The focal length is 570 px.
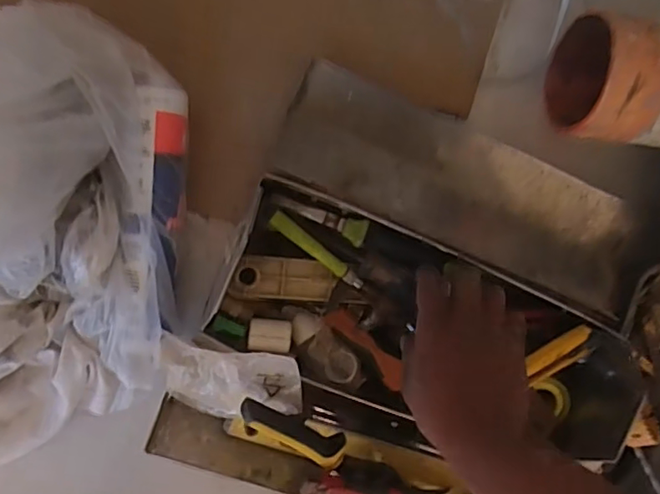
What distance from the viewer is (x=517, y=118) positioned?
1.873 feet

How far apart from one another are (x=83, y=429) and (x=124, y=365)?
145 millimetres

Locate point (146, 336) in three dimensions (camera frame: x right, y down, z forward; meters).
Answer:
(-0.150, 0.074, 0.465)

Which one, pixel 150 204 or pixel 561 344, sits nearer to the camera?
pixel 150 204

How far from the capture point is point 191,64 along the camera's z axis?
50.7cm

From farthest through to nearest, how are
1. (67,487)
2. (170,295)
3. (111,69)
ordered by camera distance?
(67,487)
(170,295)
(111,69)

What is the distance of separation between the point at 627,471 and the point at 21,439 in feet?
1.910

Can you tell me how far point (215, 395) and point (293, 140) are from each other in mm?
226

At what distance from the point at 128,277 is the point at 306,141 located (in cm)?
19.1

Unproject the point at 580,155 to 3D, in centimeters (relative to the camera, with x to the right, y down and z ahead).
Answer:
(25.3, -9.3, 57.5)

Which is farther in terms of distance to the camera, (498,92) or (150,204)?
(498,92)

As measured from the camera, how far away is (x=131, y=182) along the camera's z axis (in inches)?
17.85

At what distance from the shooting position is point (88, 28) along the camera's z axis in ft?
1.368

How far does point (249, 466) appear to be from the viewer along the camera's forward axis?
0.518 meters

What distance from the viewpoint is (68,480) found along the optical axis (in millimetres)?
544

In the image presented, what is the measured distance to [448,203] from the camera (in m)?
0.544

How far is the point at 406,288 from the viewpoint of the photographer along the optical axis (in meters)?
0.484

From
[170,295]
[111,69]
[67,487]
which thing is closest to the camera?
[111,69]

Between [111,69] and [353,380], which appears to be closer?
[111,69]

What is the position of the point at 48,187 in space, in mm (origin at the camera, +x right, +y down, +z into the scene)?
(-210, -45, 423)

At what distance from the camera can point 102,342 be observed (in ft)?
1.522

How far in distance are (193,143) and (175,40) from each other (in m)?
0.092

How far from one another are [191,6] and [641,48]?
0.380m
